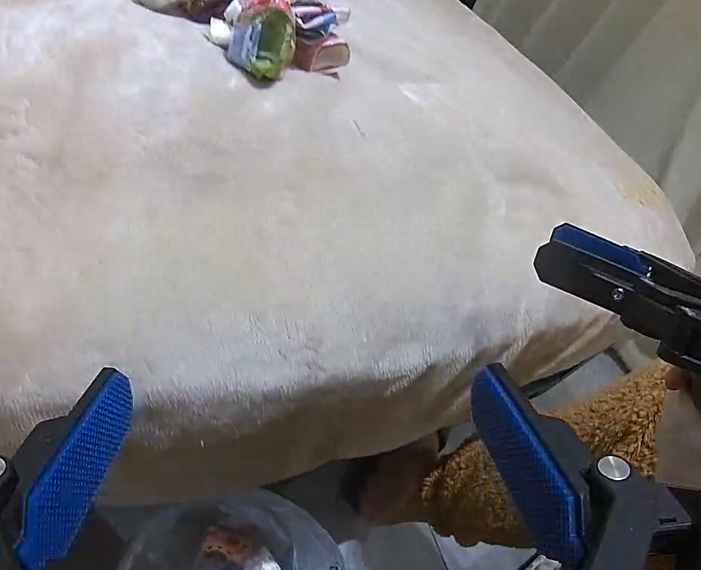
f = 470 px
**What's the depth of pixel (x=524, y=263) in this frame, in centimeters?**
Close to 31.8 centimeters.

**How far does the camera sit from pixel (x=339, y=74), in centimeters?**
About 31.2 centimeters from the camera.

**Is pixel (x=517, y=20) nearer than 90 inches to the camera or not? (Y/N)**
Y

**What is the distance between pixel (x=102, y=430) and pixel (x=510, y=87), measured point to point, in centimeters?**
They're about 64.1 centimeters apart.

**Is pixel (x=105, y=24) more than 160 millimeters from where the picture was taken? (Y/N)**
Y

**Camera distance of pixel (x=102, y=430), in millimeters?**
That's 89 millimeters.

